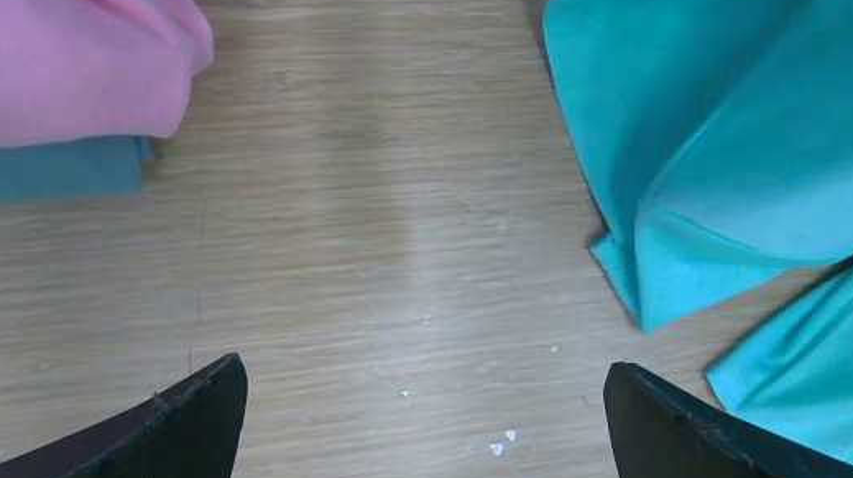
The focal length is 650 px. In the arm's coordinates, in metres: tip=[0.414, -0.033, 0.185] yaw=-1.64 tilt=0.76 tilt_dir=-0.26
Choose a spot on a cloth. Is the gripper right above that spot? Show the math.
Cloth: at (58, 36)
Where the gripper would land: (370, 285)
Gap right in the picture ≈ -0.103 m
Gap up in the picture ≈ 0.091 m
Picture right, in the arm's axes = (cos(yaw), sin(yaw)) = (cos(-1.64), sin(-1.64)) = (-0.069, -0.998)
Picture up, in the arm's axes = (-sin(yaw), cos(yaw)) = (0.998, -0.069)
Move = gap right * picture right + gap up * picture up = -0.103 * (-0.069, -0.998) + 0.091 * (0.998, -0.069) = (0.098, 0.097) m
New position = tip + move = (0.414, -0.033) + (0.098, 0.097) = (0.512, 0.064) m
Length of the move = sqrt(0.098^2 + 0.097^2) = 0.138 m
Lined up (within 0.02 m)? 0.138 >= 0.02, so no
